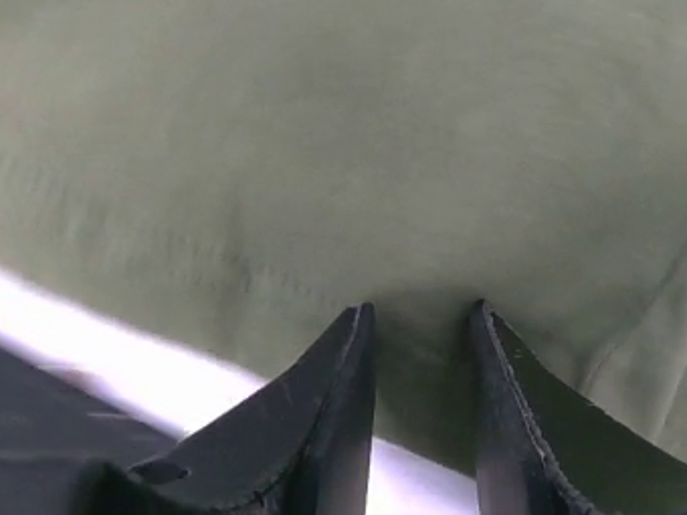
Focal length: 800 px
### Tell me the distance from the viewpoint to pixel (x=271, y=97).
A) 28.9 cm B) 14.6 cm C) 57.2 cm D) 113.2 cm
B

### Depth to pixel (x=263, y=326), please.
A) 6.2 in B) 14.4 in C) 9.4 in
A

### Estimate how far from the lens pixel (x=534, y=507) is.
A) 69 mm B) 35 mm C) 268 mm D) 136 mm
A

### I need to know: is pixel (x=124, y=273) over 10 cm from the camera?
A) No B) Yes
B

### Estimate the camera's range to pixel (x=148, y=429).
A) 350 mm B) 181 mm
B

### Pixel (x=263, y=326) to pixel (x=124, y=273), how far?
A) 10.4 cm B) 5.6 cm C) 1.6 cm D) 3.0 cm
D

